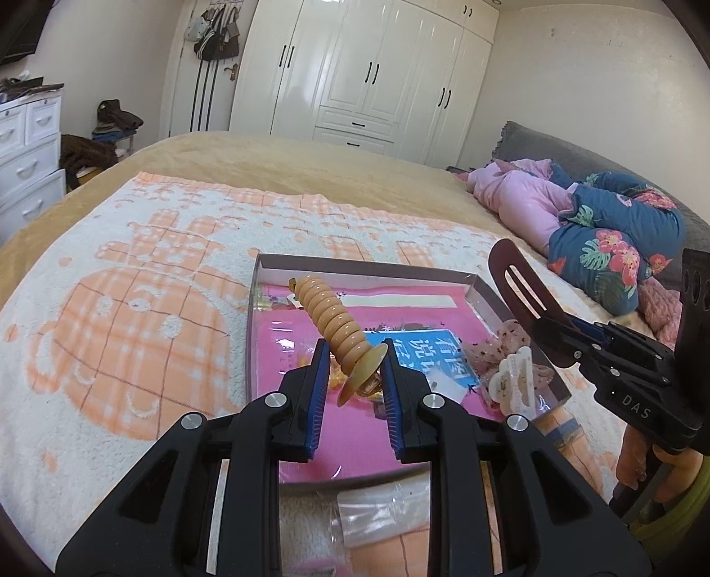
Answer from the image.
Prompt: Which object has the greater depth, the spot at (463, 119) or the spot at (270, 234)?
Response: The spot at (463, 119)

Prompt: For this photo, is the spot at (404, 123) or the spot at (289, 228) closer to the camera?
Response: The spot at (289, 228)

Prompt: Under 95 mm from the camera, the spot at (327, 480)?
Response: No

